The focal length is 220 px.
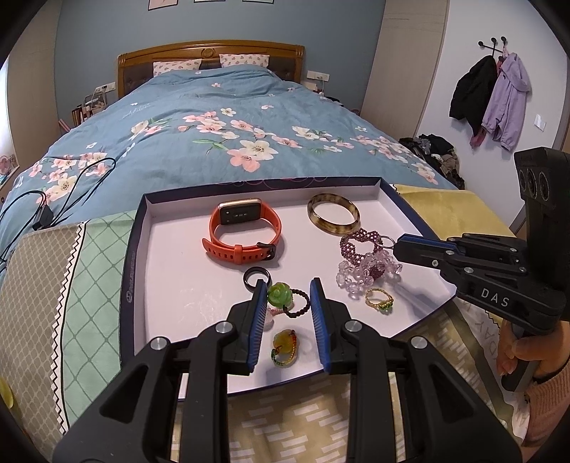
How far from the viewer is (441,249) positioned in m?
0.137

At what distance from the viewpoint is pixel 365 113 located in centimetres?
225.5

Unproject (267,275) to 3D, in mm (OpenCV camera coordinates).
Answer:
(-16, 38, 178)

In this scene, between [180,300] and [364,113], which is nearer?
[180,300]

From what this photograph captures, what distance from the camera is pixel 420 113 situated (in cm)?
152.4

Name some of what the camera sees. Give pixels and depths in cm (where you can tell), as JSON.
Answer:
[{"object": "shallow white tray", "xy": [167, 271], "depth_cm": 16.6}, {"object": "black ring", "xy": [255, 277]}, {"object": "bed", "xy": [214, 118], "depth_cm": 62.4}, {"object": "small yellow-green beaded ring", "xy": [283, 347]}]

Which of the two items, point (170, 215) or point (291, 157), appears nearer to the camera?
point (170, 215)

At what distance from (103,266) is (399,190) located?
15.83 inches

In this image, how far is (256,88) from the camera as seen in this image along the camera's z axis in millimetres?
1308

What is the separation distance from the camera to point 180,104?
0.685 meters

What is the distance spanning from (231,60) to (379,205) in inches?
75.01

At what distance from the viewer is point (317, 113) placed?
38.84 inches

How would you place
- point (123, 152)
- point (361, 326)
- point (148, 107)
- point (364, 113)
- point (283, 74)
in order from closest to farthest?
point (361, 326), point (123, 152), point (148, 107), point (283, 74), point (364, 113)

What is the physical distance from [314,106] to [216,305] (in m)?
1.202

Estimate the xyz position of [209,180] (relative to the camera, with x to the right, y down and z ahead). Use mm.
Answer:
(-145, -92, 385)

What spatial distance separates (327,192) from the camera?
267 millimetres

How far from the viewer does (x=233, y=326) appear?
78mm

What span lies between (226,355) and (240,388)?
0.241ft
